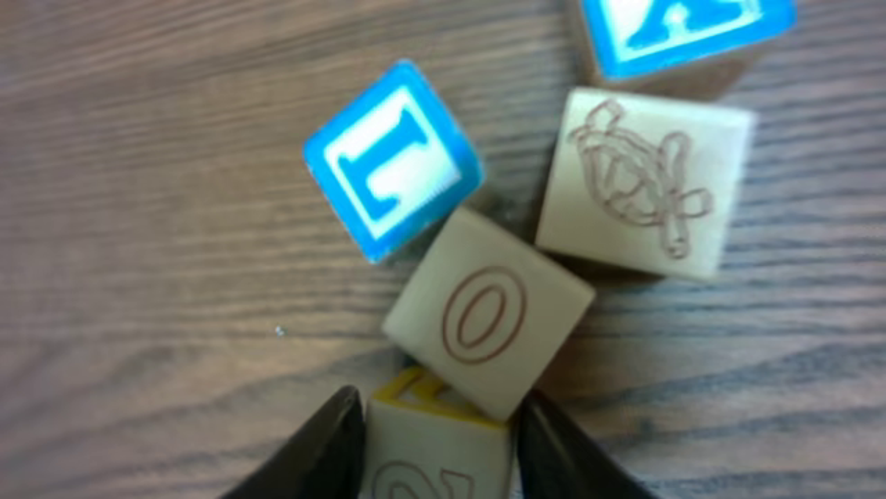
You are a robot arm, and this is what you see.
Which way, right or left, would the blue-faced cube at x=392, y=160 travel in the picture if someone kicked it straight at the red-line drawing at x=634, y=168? Right.
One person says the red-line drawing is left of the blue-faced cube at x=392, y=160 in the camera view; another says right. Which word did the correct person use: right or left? Right.
